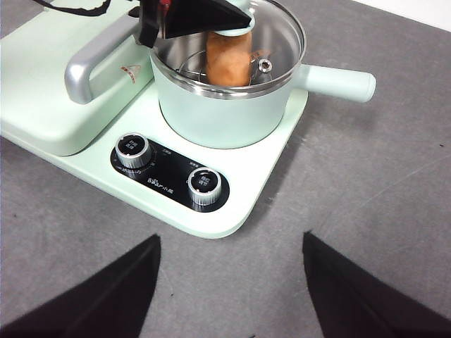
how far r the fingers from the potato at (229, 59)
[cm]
Around 23.9cm.
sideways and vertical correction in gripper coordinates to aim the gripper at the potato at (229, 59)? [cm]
0.2cm left; 5.8cm up.
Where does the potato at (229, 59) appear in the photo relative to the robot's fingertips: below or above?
Above.
